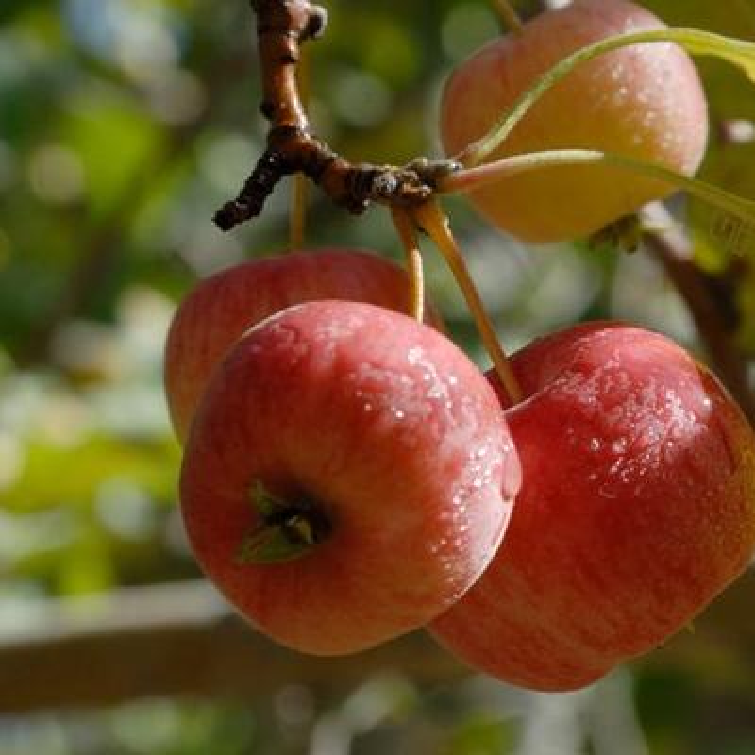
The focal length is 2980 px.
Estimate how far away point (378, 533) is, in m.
0.289
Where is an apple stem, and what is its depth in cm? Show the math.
Location: (469, 291)
Edges: (425, 202), (520, 401)
Size in pixels = sqrt((520 - 425)^2 + (401 - 202)^2) = 221 px
Actual size ≈ 2.4 cm
Depth = focal length * actual size / size in pixels = 2980 * 2.4 / 221 = 32.4 cm
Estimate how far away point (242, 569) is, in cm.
29.6
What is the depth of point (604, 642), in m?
0.310
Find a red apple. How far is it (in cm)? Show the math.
Location: (610, 508)
Edges: (531, 686), (682, 350)
Size in pixels = sqrt((682 - 531)^2 + (686 - 350)^2) = 368 px
Actual size ≈ 3.8 cm
Depth = focal length * actual size / size in pixels = 2980 * 3.8 / 368 = 30.8 cm
